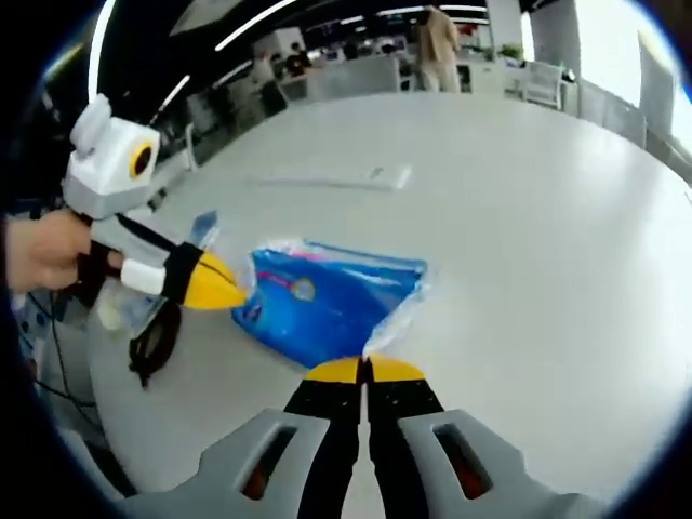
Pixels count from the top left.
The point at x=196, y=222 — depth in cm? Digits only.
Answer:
29.5
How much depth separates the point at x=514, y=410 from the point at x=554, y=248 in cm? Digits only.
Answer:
6.5
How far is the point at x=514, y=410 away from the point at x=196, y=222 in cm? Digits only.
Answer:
43.5
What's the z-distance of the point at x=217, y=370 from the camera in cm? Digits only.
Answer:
15.4
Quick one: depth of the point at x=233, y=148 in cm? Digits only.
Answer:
64.0
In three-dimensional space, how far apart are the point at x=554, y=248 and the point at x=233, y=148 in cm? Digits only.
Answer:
85.6
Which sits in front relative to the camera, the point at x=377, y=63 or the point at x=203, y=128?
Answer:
point at x=377, y=63
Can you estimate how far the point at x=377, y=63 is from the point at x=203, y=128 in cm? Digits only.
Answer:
386.3
